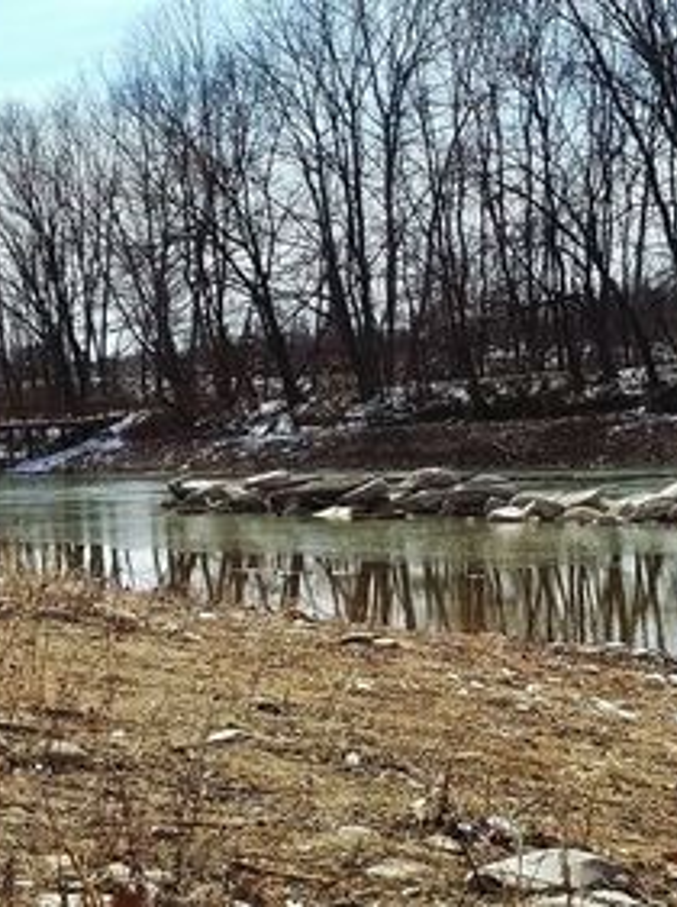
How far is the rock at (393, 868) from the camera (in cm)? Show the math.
Endpoints: (364, 869), (431, 869)
Actual size ≈ 17.9 cm
Apparent size = 431 - 364 = 67 px
Focal length ≈ 1520 px
Depth = focal length * actual size / apparent size = 1520 * 17.9 / 67 = 406.1 cm
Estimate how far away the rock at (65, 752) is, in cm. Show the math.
Endpoints: (35, 751), (89, 759)
Actual size ≈ 17.8 cm
Apparent size = sqrt((89 - 35)^2 + (759 - 751)^2) = 55 px
Depth = focal length * actual size / apparent size = 1520 * 17.8 / 55 = 491.9 cm
